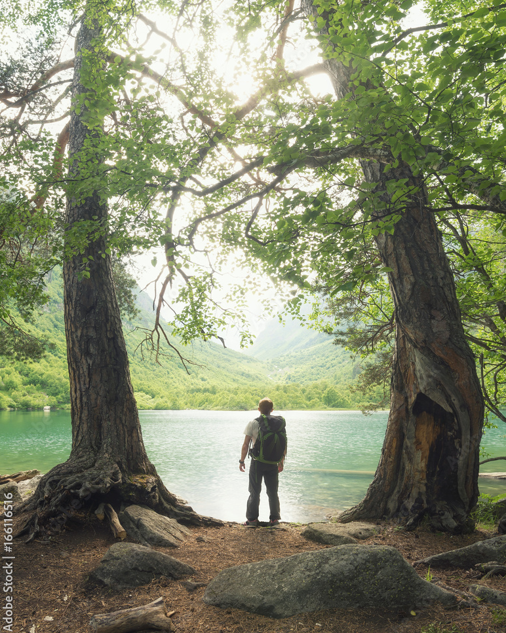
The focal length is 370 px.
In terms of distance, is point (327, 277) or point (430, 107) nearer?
point (430, 107)

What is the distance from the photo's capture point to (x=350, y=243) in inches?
142

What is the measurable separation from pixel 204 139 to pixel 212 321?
3465 mm

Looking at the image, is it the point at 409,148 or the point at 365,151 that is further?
the point at 365,151

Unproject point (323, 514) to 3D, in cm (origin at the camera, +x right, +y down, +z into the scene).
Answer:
(177, 499, 927)

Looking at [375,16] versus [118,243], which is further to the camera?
[118,243]

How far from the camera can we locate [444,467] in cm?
455

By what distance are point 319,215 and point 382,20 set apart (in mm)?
1650

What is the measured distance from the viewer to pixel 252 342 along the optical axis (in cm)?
759

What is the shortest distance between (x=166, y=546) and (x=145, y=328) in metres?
3.53

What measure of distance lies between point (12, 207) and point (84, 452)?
3133mm

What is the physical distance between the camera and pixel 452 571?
3195mm

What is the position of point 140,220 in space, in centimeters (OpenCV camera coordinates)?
(-159, -137, 521)

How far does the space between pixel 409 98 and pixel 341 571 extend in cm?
339

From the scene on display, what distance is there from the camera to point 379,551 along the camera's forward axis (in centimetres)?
265

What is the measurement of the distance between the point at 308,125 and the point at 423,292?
2.58 m

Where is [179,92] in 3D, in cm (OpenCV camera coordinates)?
(-102, -310, 507)

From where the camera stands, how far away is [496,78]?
5523 mm

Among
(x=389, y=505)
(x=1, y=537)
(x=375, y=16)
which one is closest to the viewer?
(x=375, y=16)

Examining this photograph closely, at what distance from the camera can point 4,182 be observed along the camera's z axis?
184 inches

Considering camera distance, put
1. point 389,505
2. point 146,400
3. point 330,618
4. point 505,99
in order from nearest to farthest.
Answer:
point 330,618
point 389,505
point 505,99
point 146,400

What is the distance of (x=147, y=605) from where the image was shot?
2564 millimetres

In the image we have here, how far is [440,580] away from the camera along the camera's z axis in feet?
9.92
